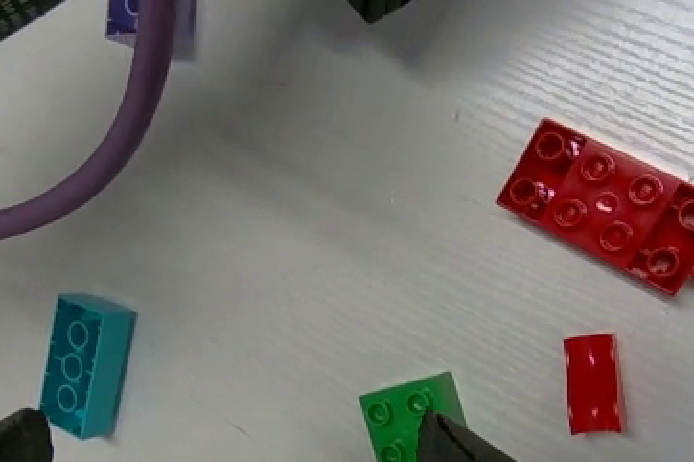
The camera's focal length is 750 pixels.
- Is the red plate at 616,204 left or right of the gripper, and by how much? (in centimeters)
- Something like 11.6 cm to the right.
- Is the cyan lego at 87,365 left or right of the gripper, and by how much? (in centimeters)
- Something like 7.9 cm to the left.
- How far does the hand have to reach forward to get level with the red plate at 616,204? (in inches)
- It's 4.0 in.
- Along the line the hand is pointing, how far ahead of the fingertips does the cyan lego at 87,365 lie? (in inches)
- Something like 5.4 in.
